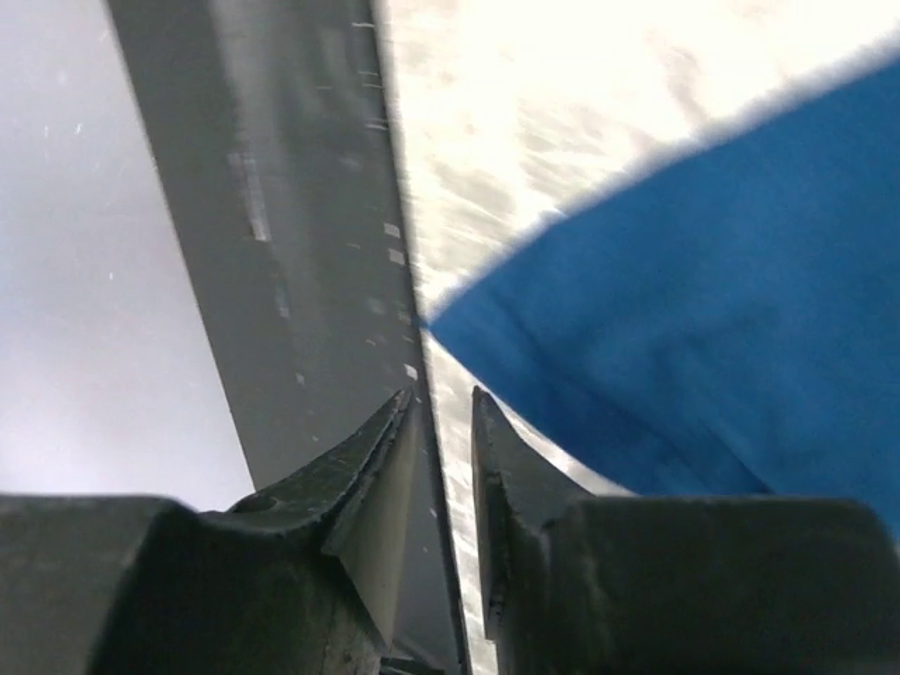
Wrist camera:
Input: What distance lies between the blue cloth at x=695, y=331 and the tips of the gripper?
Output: Close to 9.5 centimeters.
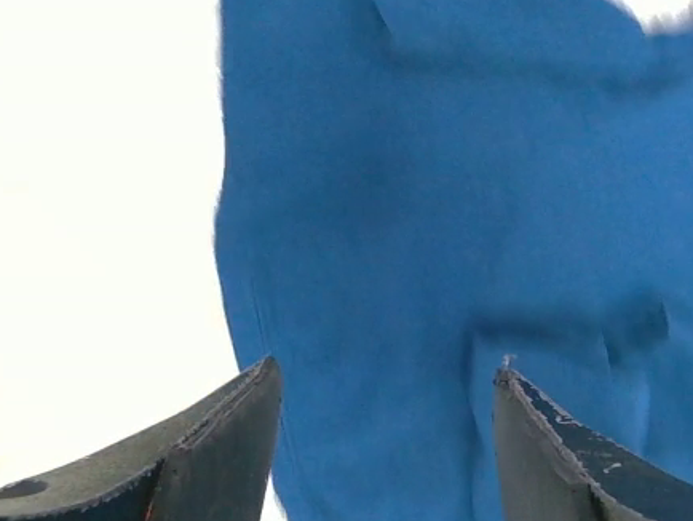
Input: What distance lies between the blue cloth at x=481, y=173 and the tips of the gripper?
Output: Close to 14.1 centimeters.
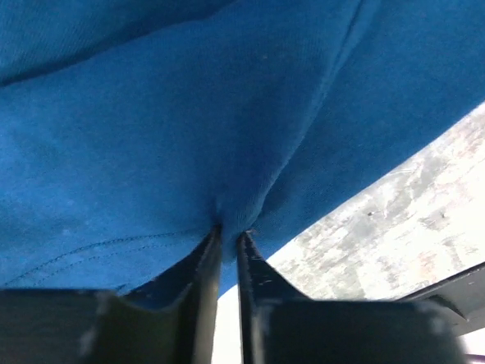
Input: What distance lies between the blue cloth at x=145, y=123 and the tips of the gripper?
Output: Close to 6.7 centimeters.
